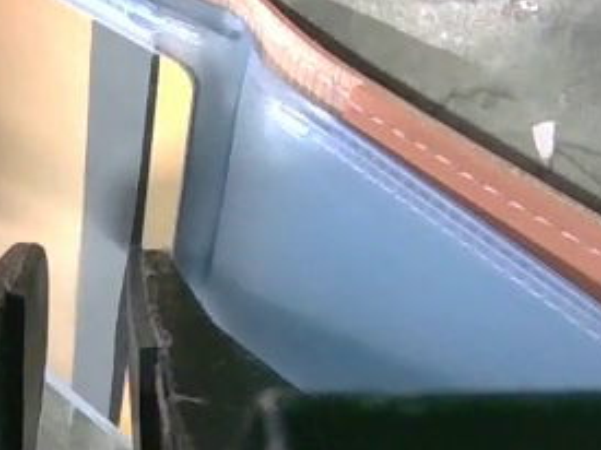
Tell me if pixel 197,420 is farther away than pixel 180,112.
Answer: no
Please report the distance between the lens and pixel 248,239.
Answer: 134 mm
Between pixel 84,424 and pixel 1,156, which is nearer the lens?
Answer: pixel 1,156
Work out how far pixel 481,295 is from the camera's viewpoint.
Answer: 110 mm
